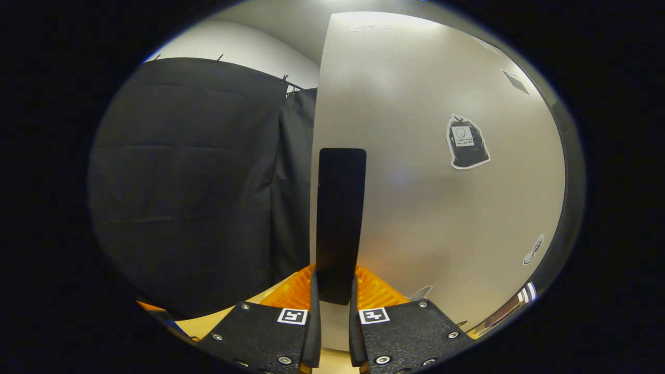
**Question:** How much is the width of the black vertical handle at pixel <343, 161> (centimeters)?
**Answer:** roughly 3.3 cm

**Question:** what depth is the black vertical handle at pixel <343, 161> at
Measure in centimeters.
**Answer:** roughly 11.6 cm

